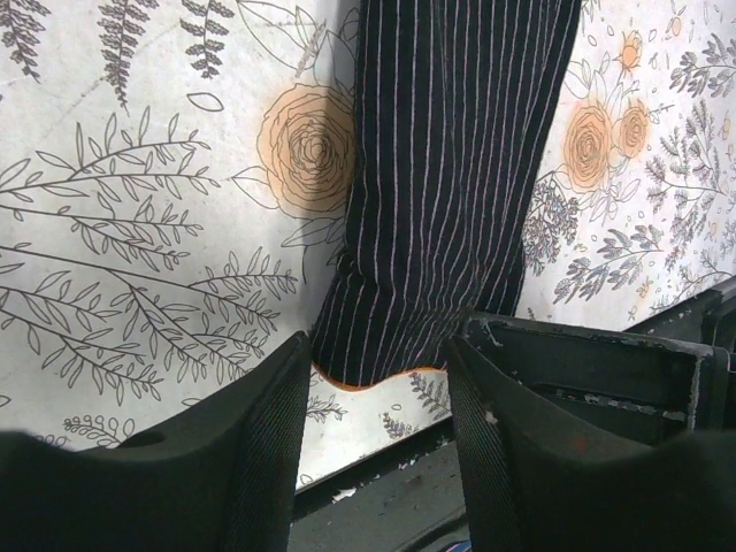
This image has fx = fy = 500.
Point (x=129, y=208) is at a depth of 127 millimeters.
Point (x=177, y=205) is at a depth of 133 millimeters.
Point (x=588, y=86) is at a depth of 225 millimeters.
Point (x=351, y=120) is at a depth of 158 millimeters.
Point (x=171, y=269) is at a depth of 136 millimeters.
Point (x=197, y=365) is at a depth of 144 millimeters.
